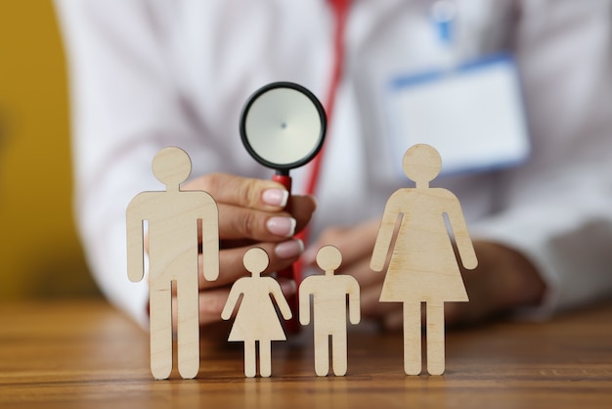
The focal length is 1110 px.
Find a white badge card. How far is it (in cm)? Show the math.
Pixel: (462, 115)
Edge pixels: (388, 111), (525, 120)
Span in pixels = sqrt((525 - 388)^2 + (120 - 111)^2) = 137 px
True span ≈ 9.8 cm
Depth = focal length * true span / span in pixels = 1110 * 9.8 / 137 = 79.4 cm
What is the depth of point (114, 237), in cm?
73.1
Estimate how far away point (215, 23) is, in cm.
81.1
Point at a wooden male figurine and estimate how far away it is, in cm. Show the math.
Pixel: (172, 258)
Edge pixels: (168, 376), (172, 147)
Span in pixels = sqrt((172 - 168)^2 + (376 - 147)^2) = 229 px
True span ≈ 10.1 cm
Depth = focal length * true span / span in pixels = 1110 * 10.1 / 229 = 49.0 cm
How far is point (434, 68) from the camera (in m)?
0.816
